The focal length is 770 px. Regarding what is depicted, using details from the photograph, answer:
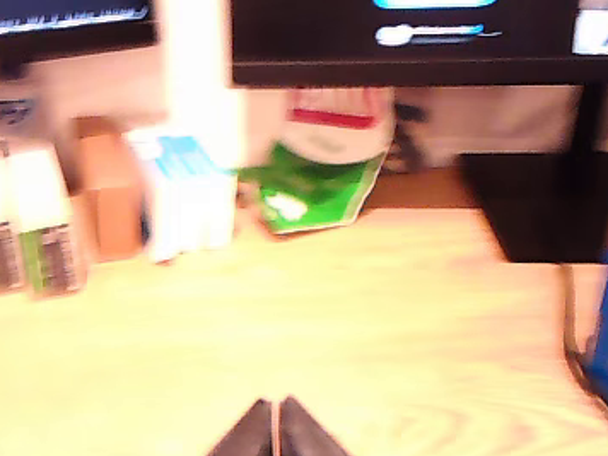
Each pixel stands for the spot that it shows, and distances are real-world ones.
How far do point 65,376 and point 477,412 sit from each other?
21.3 cm

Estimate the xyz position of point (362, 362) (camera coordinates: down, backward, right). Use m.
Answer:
(0.074, -0.419, 0.032)

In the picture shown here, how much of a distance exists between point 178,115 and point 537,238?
285 millimetres

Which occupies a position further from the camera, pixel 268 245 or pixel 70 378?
pixel 268 245

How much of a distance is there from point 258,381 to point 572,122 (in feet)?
1.18

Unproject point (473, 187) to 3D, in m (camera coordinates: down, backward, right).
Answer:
(-0.032, -0.619, 0.133)

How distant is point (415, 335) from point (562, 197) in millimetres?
221

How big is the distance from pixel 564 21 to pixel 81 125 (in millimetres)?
352

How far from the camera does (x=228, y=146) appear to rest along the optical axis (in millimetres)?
624

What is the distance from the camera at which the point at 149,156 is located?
0.54m

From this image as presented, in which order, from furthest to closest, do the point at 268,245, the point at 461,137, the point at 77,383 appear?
the point at 461,137, the point at 268,245, the point at 77,383

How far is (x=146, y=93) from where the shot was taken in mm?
614

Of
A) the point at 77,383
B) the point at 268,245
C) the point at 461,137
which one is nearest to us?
the point at 77,383

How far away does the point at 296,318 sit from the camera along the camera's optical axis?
456 millimetres

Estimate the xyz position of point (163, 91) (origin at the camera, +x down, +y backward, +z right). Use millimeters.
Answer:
(-109, -615, -112)

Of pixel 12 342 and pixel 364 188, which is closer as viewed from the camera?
pixel 12 342

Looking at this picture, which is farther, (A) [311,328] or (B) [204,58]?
(B) [204,58]

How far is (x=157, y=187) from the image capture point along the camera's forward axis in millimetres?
504

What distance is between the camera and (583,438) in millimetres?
371

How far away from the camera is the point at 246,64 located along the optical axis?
0.50 metres

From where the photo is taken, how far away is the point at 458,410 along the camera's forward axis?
0.39m

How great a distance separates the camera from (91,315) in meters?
0.46

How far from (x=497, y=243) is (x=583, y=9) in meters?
0.16
